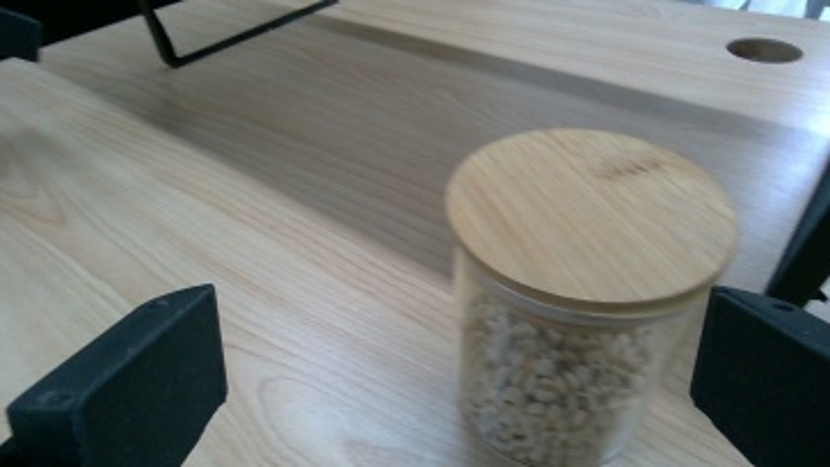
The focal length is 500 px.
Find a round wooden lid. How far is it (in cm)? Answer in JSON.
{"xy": [625, 232], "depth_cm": 11.3}
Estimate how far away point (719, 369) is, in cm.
8.4
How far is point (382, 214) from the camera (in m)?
0.242
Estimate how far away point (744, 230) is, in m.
0.215
